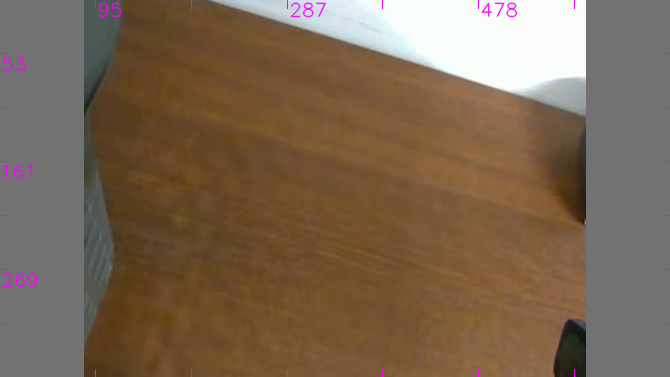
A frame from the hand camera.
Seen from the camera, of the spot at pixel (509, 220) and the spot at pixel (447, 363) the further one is the spot at pixel (509, 220).
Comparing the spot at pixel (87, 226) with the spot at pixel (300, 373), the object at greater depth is the spot at pixel (300, 373).
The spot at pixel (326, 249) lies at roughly 445 millimeters from the camera.
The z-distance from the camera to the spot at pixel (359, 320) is 423 millimeters.
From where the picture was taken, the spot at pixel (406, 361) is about 417 millimeters away.
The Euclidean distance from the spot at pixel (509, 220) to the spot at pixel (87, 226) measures 387 millimeters.
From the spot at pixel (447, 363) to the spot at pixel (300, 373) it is 129 millimeters.
